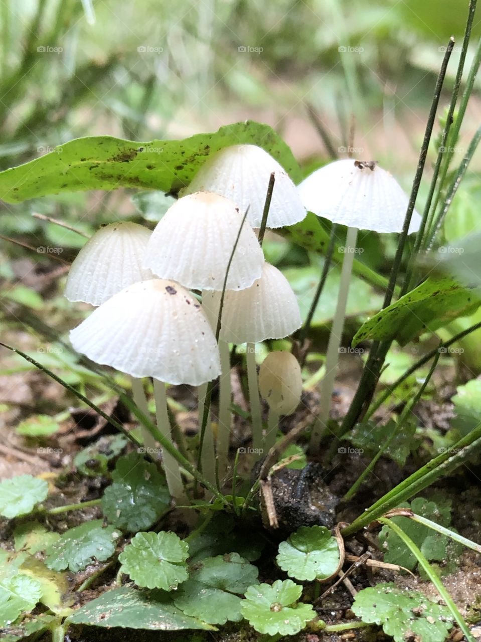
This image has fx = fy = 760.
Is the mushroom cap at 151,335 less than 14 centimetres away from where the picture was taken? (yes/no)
yes
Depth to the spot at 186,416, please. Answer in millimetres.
129 millimetres from the camera.
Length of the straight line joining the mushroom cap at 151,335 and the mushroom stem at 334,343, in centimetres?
Looks like 3.5 centimetres.
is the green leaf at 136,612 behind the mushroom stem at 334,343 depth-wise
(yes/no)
no
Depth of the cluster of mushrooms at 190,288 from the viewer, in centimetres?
The cluster of mushrooms at 190,288 sits about 8.4 centimetres away.
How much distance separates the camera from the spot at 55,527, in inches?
The spot at 55,527 sits about 4.0 inches away.
